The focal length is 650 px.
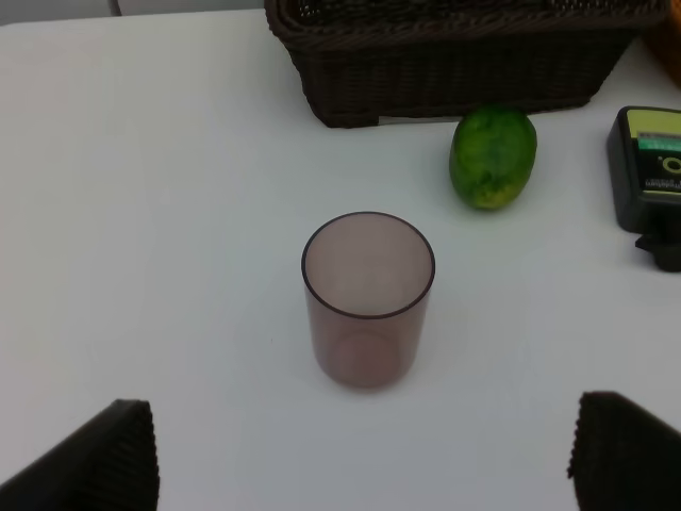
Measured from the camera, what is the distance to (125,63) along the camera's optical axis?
0.600 m

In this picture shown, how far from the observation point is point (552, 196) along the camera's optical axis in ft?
1.635

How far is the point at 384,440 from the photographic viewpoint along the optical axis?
38.6 centimetres

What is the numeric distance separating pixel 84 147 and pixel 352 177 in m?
0.222

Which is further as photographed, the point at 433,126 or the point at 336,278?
the point at 433,126

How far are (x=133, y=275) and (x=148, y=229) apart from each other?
0.041 m

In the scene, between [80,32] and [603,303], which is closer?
[603,303]

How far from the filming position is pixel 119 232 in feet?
1.583

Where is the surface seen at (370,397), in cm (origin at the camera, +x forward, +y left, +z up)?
(40.2, -2.0, -9.0)

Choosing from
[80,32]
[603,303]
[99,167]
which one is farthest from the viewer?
[80,32]

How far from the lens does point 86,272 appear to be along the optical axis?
462 mm

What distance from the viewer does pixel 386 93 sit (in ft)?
1.703

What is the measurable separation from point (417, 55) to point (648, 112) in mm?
179

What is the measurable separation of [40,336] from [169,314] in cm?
8.3

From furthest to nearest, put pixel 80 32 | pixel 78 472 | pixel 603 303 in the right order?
pixel 80 32 → pixel 603 303 → pixel 78 472

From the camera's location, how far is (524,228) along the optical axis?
480 millimetres

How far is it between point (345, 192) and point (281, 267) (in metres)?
0.085

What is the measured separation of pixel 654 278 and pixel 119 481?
17.04 inches

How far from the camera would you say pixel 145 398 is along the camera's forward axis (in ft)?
1.321

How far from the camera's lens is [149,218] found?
0.490 metres

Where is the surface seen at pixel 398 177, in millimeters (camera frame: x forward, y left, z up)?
(512, -47, 60)

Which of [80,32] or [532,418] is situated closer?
[532,418]

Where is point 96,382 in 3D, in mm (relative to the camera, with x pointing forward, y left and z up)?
(410, 153, -82)
